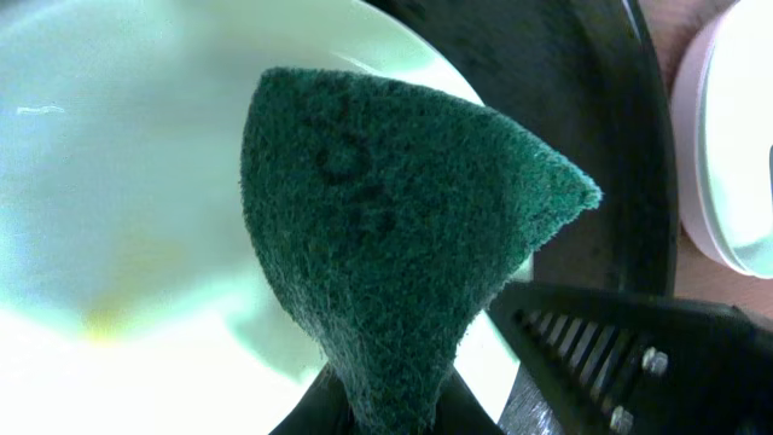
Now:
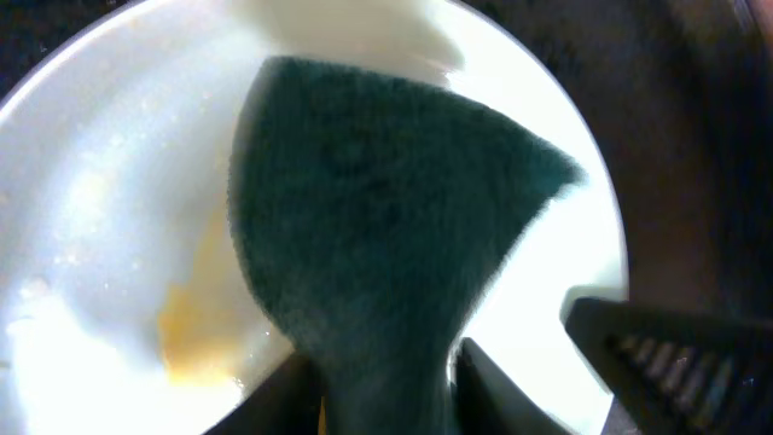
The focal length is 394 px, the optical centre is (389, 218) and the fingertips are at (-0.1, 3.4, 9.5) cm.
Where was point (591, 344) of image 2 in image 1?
[503, 318]
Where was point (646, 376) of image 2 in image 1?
[545, 342]
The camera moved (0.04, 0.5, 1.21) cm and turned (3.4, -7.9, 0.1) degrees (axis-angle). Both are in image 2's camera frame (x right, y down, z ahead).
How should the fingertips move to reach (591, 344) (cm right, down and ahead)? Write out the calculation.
Match in image 1: (503, 318)
Lens distortion: small, but there's too little parallax to triangulate reliably
Depth by eye ≈ 13.8 cm
Right of the camera = (x − centre x) × depth ÷ focal length = (591 − 389) × 13.8 ÷ 394 = 7.1 cm
Down from the camera = (y − centre y) × depth ÷ focal length = (344 − 218) × 13.8 ÷ 394 = 4.4 cm
From the fingertips = (right, down, depth) − fingertips = (7.1, 4.4, 13.8) − (-0.1, 3.4, 9.5) = (7.2, 1.0, 4.3) cm
Between the fingers? no
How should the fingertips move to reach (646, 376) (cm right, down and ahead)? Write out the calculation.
Match in image 1: (545, 342)
Lens distortion: small, but there's too little parallax to triangulate reliably
Depth by eye ≈ 12.8 cm
Right of the camera ≈ 8.5 cm
Down from the camera ≈ 5.2 cm
From the fingertips = (right, down, depth) − fingertips = (8.5, 5.2, 12.8) − (-0.1, 3.4, 9.5) = (8.6, 1.8, 3.3) cm
Between the fingers? no
